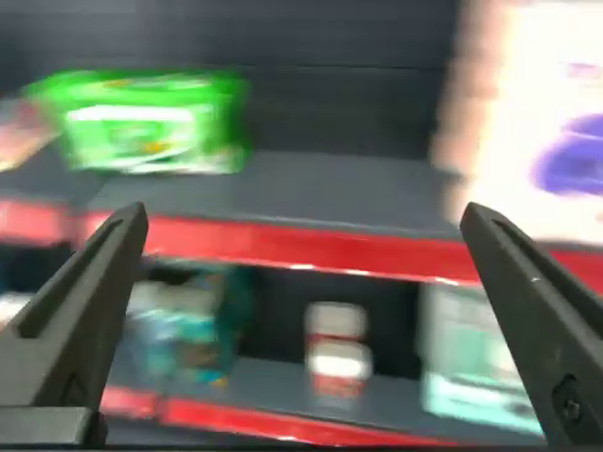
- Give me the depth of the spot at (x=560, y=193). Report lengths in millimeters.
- 352 millimetres
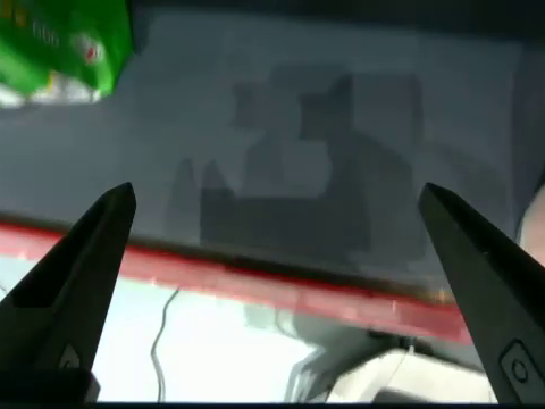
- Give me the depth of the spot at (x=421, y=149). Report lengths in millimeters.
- 201 millimetres
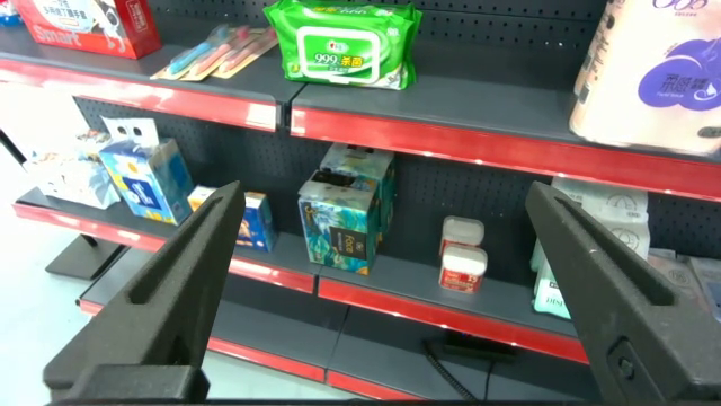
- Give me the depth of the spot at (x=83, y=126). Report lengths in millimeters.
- 1210 millimetres
